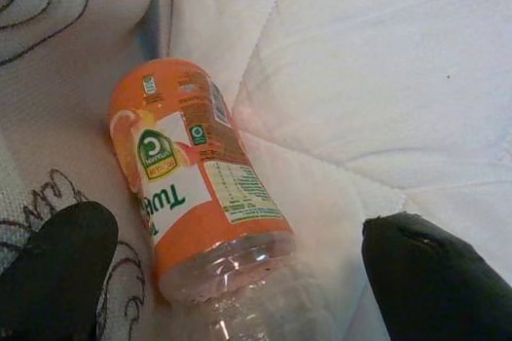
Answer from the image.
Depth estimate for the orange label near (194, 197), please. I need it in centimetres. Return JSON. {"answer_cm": 12.8}
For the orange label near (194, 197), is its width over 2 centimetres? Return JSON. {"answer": true}
